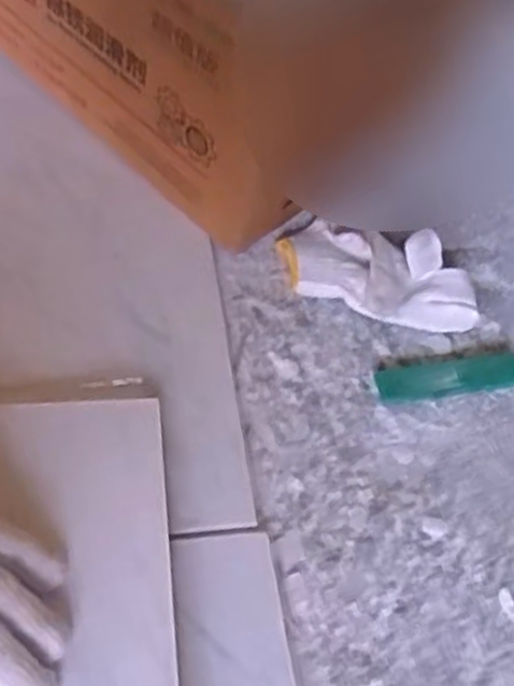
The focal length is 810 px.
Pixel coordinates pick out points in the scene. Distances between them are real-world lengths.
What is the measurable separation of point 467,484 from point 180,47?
0.36 metres

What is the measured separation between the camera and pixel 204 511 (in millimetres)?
542

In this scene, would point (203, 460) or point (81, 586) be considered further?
point (203, 460)

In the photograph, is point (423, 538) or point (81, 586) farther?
point (423, 538)

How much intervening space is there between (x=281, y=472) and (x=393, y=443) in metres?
0.09

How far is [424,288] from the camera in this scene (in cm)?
64.8

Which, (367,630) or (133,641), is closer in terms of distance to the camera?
(133,641)

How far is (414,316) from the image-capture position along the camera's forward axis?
64.4 cm

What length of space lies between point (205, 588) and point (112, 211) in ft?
0.99

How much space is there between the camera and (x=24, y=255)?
634mm

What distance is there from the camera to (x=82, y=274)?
628mm

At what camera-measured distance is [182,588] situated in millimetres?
515

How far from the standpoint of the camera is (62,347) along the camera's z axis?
0.58 metres

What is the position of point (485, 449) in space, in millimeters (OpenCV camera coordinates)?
(161, 73, 611)

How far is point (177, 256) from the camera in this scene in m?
0.64

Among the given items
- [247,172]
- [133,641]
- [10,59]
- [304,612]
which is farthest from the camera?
[10,59]

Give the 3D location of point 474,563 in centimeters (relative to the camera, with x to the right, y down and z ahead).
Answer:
(13.8, 13.8, 56.5)

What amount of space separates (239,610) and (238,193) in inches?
11.12

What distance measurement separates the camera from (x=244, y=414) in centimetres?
59.1

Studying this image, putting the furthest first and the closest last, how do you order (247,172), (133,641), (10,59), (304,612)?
(10,59) → (247,172) → (304,612) → (133,641)

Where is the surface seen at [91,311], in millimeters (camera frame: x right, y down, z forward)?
(-125, -24, 609)

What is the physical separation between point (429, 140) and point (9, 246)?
0.39 metres

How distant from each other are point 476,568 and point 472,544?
0.01 meters
